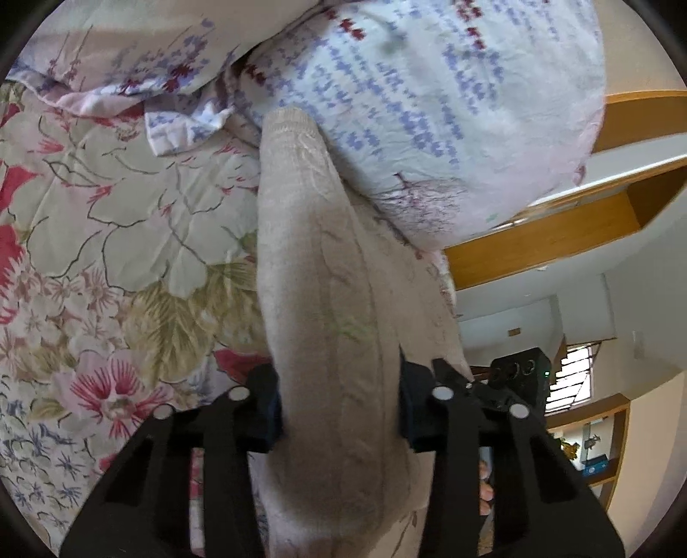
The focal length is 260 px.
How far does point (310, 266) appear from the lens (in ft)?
0.32

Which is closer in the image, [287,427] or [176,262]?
[287,427]

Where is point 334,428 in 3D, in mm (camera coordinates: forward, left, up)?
(75, 2, -48)

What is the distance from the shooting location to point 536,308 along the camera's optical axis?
345.1cm

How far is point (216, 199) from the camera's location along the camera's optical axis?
0.12 metres

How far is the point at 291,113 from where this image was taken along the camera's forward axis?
13.9 cm

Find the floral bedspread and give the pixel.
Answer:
(107, 241)

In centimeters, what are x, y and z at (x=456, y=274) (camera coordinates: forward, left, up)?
(156.1, -72.7, 3.3)

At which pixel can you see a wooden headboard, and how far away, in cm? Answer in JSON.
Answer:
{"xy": [558, 228], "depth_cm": 116.7}

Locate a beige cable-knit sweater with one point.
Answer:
(318,275)

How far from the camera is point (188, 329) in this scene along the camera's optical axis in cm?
9.7

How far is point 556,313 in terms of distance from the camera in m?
3.23

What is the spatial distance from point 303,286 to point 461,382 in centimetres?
17.6

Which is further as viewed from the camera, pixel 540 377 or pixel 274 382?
pixel 540 377

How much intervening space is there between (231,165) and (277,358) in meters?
0.12

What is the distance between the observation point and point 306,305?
91 millimetres

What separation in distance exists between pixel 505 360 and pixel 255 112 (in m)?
0.37

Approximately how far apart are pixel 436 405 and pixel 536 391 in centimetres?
22.6

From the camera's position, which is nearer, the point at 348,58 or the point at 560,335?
the point at 348,58

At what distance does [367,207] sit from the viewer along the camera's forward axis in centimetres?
28.8
